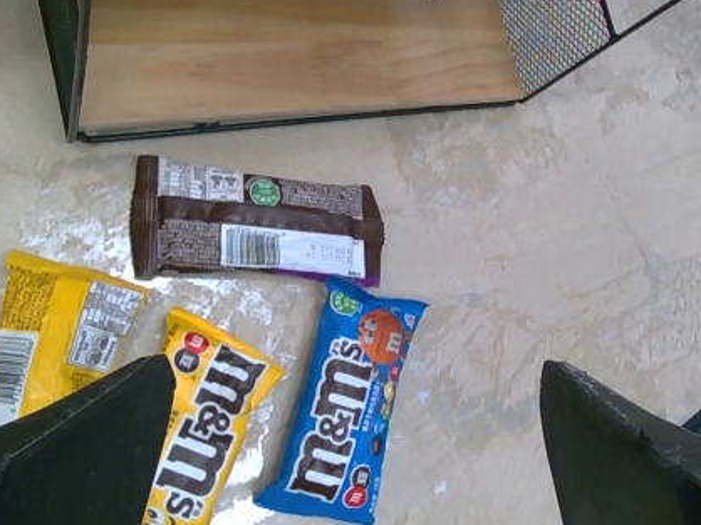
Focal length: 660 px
(1) Looking at the frame, which way is the dark brown packet at (x=175, y=230) from the blue packet at (x=332, y=462), up or down?
Solution: Up
(2) in the image, relative to the blue packet at (x=332, y=462), is the dark brown packet at (x=175, y=230) left or right?
Solution: Left
